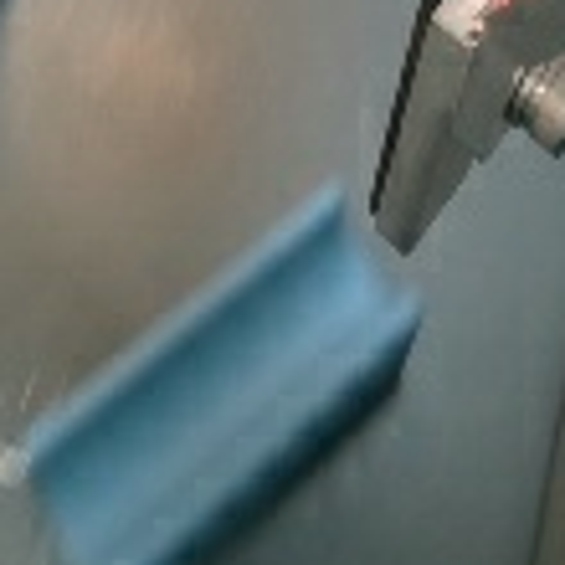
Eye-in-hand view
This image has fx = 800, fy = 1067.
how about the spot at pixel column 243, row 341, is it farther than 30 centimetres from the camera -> No.
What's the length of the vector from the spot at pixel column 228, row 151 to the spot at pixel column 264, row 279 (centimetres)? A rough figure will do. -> Around 5 centimetres.
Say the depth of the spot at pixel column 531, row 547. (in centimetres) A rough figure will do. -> Around 22 centimetres.
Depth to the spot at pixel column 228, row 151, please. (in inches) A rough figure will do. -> Around 10 inches.
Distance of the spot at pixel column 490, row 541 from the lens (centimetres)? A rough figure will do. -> Around 22 centimetres.
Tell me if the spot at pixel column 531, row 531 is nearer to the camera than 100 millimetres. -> No.
